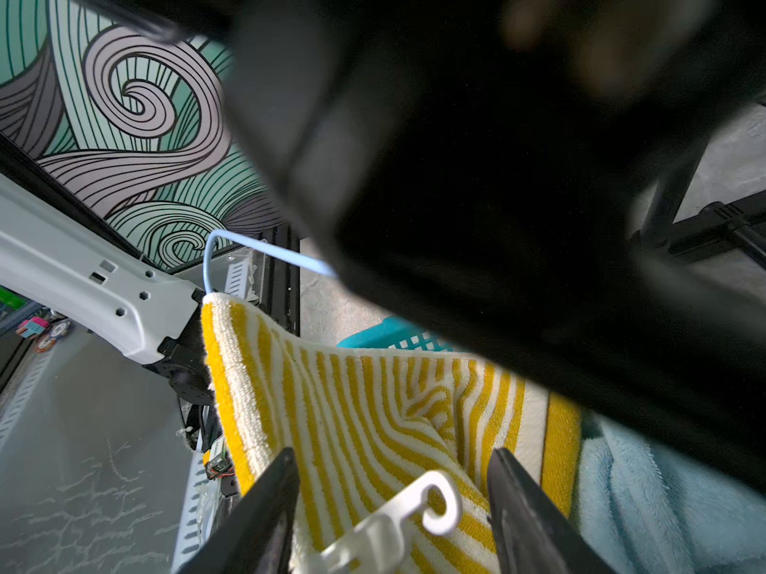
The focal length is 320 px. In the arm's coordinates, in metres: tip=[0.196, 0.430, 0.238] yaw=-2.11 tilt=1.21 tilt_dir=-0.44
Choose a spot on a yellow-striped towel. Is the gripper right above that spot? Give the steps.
Yellow-striped towel: at (380, 415)
Going straight down, the gripper lands at: (460, 551)
Gap right in the image ≈ -0.024 m
Gap up in the image ≈ 0.045 m
Image right, in the arm's axes = (cos(yaw), sin(yaw)) = (cos(-2.11), sin(-2.11)) = (-0.513, -0.858)
Image up, in the arm's axes = (-sin(yaw), cos(yaw)) = (0.858, -0.513)
Move = gap right · image right + gap up · image up = -0.024 · (-0.513, -0.858) + 0.045 · (0.858, -0.513) = (0.051, -0.002) m
Goal = tip + move = (0.196, 0.430) + (0.051, -0.002) = (0.247, 0.428) m
Length of the move = √(0.051² + (-0.002)²) = 0.051 m
Lined up (within 0.02 m)? 0.051 ≥ 0.02, so no
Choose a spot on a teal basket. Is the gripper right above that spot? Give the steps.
Teal basket: at (393, 333)
Going straight down, the gripper lands at: (460, 551)
Gap right in the image ≈ -0.028 m
Gap up in the image ≈ 0.131 m
Image right, in the arm's axes = (cos(yaw), sin(yaw)) = (cos(-2.11), sin(-2.11)) = (-0.513, -0.858)
Image up, in the arm's axes = (-sin(yaw), cos(yaw)) = (0.858, -0.513)
Move = gap right · image right + gap up · image up = -0.028 · (-0.513, -0.858) + 0.131 · (0.858, -0.513) = (0.127, -0.043) m
Goal = tip + move = (0.196, 0.430) + (0.127, -0.043) = (0.323, 0.387) m
Length of the move = √(0.127² + (-0.043)²) = 0.134 m
Lined up (within 0.02 m)? 0.134 ≥ 0.02, so no
